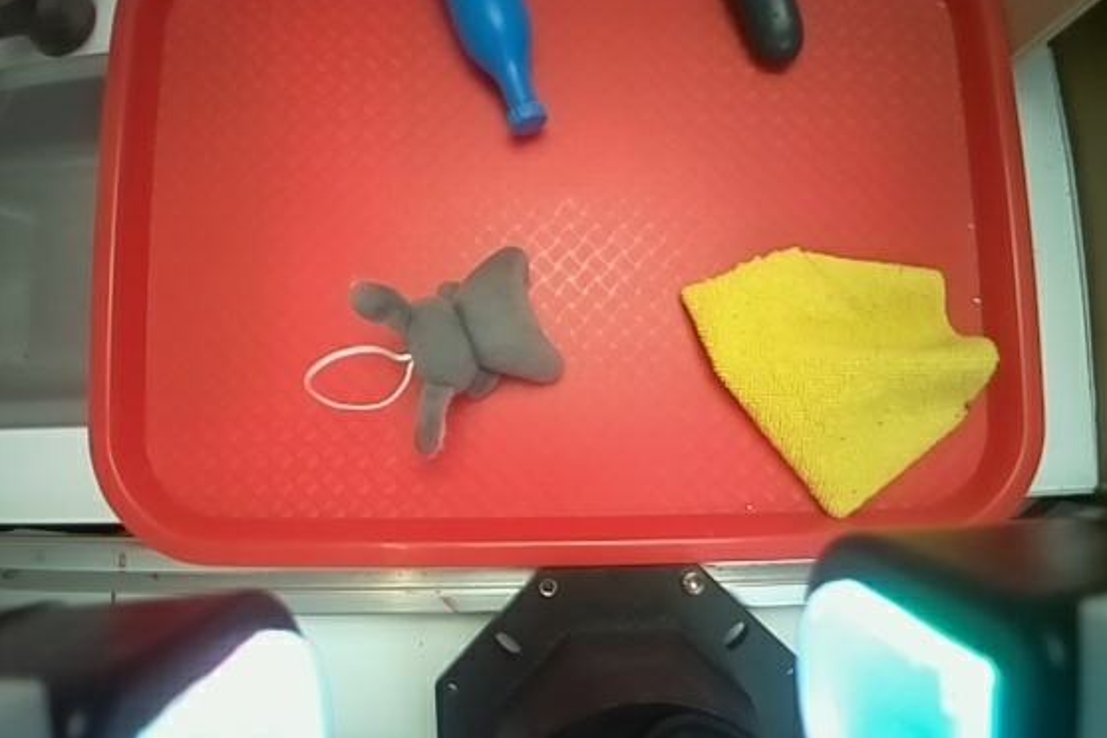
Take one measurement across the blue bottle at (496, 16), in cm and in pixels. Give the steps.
Real size ≈ 3.0 cm
Edge pixels: (458, 30), (525, 6)
Apparent size = √((525 - 458)² + (30 - 6)²) = 71 px
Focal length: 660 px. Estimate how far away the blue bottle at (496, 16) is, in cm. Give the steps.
Depth = focal length · real size / apparent size = 660 · 3.0 / 71 = 27.9 cm
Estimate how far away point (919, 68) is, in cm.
29.7
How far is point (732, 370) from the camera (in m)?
0.278
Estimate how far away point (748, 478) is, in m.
0.283
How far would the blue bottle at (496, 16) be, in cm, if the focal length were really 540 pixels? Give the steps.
Depth = focal length · real size / apparent size = 540 · 3.0 / 71 = 22.8 cm
